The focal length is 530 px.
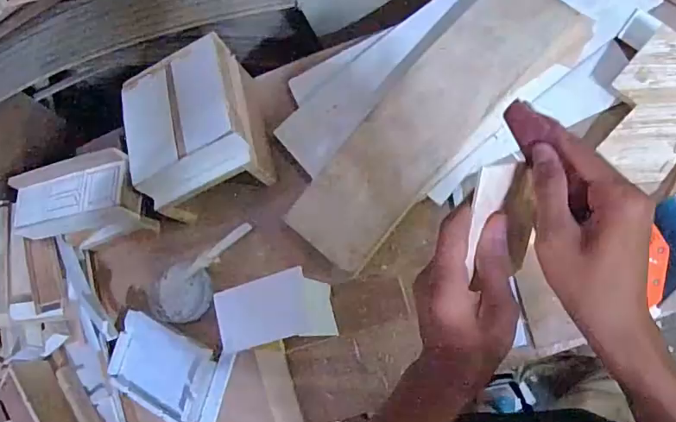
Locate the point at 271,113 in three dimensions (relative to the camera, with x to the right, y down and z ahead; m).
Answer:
(-0.099, -0.139, 0.751)

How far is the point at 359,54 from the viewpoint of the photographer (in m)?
0.739

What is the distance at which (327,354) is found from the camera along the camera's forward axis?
0.675m

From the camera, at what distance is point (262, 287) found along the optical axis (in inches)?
22.77

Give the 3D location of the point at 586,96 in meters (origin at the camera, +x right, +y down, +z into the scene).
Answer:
(0.318, -0.164, 0.642)

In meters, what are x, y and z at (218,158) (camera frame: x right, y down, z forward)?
(-0.150, -0.067, 0.648)

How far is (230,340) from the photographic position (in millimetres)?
574

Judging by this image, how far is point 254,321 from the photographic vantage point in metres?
0.571

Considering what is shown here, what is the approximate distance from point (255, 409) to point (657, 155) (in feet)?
2.049

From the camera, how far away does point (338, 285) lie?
677mm

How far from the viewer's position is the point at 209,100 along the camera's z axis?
65.2cm

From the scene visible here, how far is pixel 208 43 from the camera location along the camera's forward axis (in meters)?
0.671

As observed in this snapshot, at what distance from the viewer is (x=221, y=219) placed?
2.463 ft

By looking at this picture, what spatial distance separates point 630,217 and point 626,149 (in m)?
0.400
